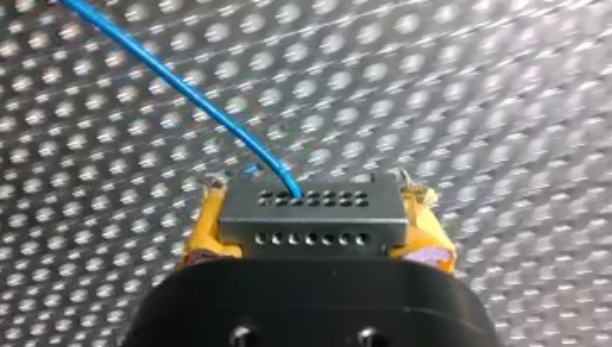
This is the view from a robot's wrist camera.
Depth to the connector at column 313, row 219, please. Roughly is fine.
Its depth is about 116 millimeters.
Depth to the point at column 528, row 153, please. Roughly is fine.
Its depth is about 281 millimeters.
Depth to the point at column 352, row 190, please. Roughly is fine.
Its depth is about 126 millimeters.
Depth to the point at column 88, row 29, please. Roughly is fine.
Its depth is about 283 millimeters.
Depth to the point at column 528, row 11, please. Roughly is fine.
Its depth is about 257 millimeters.
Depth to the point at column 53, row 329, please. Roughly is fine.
Its depth is about 357 millimeters.
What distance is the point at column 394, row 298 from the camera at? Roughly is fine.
It's about 79 millimeters away.
